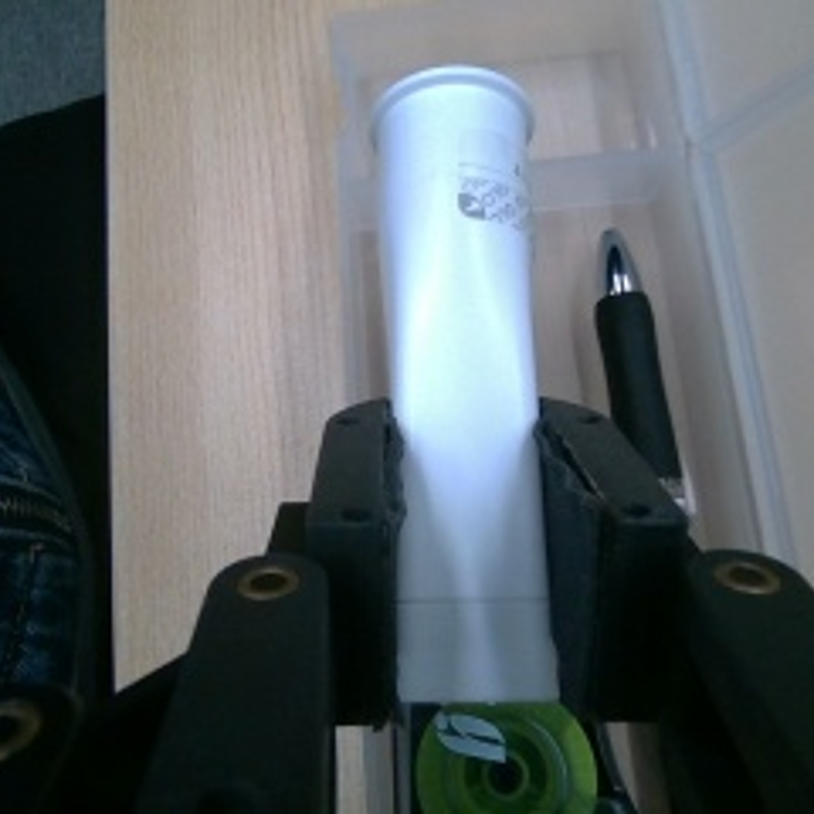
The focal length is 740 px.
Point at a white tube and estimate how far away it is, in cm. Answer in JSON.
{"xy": [493, 540], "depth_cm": 9.4}
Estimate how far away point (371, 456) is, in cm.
8.9
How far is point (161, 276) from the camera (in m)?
0.170
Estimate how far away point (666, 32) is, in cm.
16.8
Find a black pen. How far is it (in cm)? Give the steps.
Position in the image: (622, 310)
Edge pixels: (604, 376), (661, 365)
Size in the image = sqrt((661 - 604)**2 + (376 - 365)**2) = 58 px
True size ~ 1.1 cm
Distance = focal length * true size / size in the image = 740 * 1.1 / 58 = 14.0 cm
